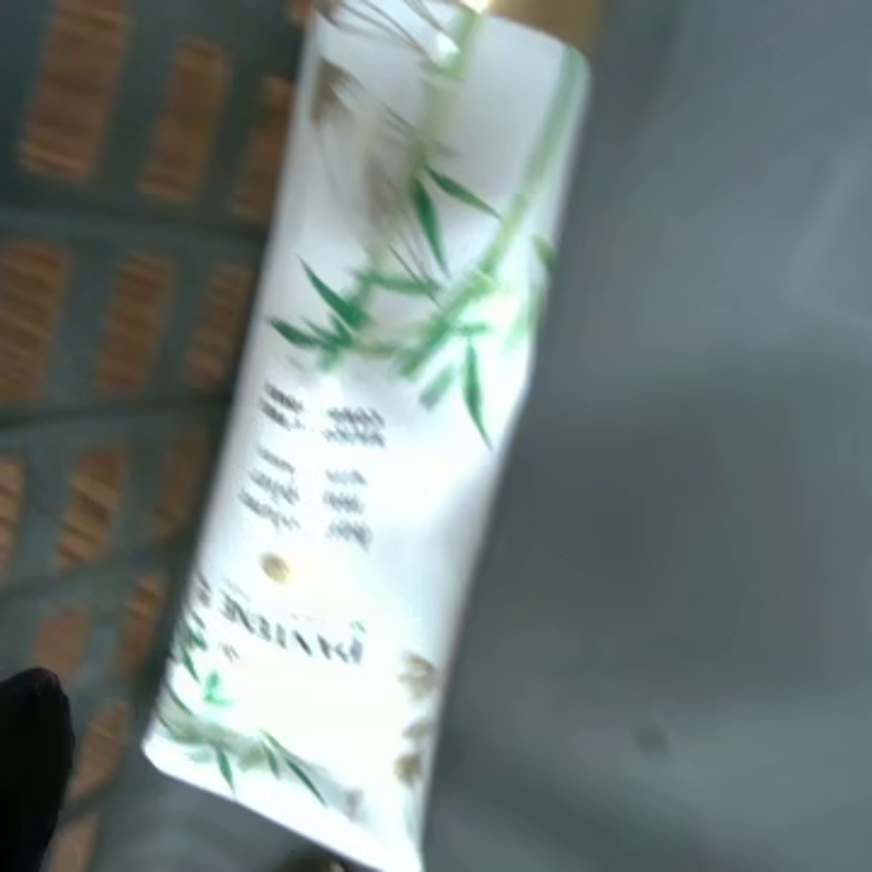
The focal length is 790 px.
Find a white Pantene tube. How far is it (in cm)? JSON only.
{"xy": [442, 88], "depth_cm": 12.4}
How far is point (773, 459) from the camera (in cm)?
15.4
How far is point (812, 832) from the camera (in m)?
0.17
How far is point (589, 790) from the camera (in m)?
0.18
